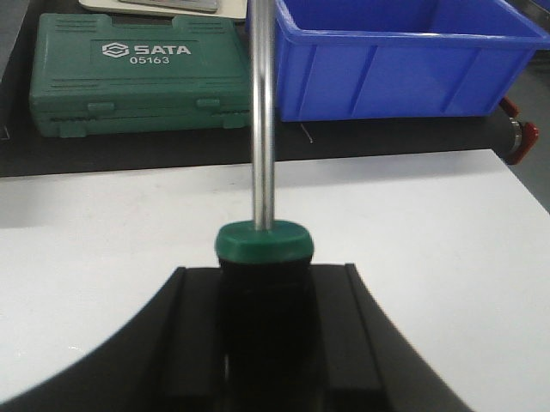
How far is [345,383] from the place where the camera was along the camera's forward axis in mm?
68

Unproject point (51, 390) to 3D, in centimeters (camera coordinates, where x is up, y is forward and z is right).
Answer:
(-3.2, 6.5, -3.3)

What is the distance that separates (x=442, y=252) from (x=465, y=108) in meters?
0.324

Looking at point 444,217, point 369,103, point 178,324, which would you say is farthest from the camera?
point 369,103

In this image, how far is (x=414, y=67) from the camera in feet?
2.339

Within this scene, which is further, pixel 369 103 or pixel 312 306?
pixel 369 103

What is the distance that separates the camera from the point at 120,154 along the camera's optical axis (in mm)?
665

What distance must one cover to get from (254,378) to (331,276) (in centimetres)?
3.0

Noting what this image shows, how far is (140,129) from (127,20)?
373mm

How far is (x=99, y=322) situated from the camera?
49.7 cm

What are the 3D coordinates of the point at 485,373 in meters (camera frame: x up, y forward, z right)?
(-0.228, 0.517, 0.263)

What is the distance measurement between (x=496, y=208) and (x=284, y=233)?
28.79 inches

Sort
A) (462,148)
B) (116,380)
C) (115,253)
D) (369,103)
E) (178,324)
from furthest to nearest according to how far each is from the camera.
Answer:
(462,148)
(369,103)
(115,253)
(178,324)
(116,380)

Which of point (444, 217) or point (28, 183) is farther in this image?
point (444, 217)

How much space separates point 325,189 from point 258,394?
61.7 cm

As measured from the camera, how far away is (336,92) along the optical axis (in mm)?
721

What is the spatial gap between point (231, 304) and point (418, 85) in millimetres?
728

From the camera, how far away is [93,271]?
0.540 m

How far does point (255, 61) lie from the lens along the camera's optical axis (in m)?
0.115

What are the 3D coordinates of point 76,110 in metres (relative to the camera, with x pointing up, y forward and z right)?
(0.109, 0.614, -0.275)

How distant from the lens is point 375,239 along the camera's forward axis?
0.646m

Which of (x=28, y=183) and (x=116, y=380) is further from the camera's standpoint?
(x=28, y=183)

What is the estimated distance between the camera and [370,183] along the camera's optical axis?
2.395 feet
